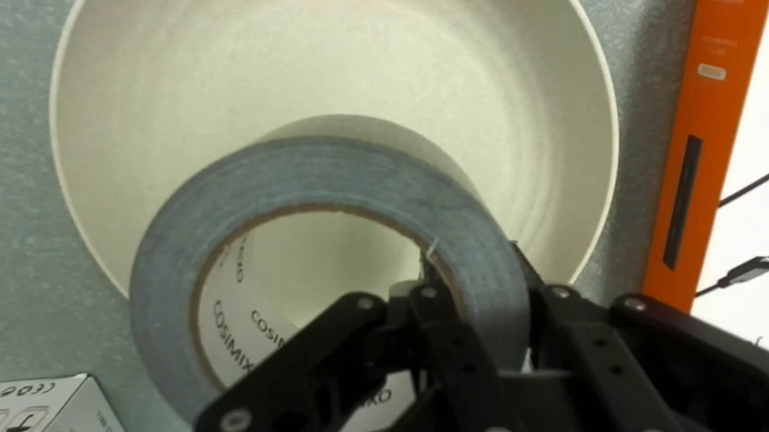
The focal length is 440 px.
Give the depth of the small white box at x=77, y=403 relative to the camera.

Approximately 11.3 inches

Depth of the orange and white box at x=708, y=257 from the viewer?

Approximately 7.7 inches

